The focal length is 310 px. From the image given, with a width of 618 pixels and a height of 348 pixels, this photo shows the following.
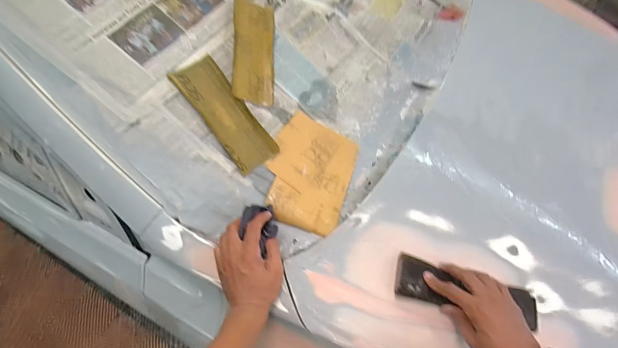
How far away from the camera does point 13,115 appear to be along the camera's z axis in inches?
21.10

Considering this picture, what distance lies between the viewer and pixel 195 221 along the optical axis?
55.5 cm

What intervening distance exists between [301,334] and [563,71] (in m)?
1.004

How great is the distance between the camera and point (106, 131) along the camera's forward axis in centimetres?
52.0

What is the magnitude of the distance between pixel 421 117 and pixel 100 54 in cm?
64.2

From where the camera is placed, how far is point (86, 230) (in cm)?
64.5

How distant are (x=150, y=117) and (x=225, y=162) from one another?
0.149 metres

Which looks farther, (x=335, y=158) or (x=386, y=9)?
(x=386, y=9)

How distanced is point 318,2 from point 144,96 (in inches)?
16.73

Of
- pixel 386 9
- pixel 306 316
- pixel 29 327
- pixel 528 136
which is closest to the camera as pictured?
pixel 306 316

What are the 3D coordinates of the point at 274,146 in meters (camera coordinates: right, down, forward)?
(-0.067, -0.053, 0.616)

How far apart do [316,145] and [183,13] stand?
0.362 meters

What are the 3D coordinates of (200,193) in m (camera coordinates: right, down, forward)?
(-0.194, 0.034, 0.561)

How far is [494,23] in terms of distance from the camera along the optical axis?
1.020 meters

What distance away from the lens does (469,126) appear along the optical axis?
2.263 feet

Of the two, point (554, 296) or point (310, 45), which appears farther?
point (310, 45)

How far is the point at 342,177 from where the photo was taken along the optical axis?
2.104ft

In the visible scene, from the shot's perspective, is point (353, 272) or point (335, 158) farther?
point (335, 158)

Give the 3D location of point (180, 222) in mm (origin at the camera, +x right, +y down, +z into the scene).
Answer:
(-221, 84, 541)

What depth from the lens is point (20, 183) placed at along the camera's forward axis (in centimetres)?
67.8

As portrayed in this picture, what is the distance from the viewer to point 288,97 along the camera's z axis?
650mm

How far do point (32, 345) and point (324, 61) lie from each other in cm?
164.6

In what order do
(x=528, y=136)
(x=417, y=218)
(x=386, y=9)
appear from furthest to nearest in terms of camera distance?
(x=386, y=9), (x=528, y=136), (x=417, y=218)
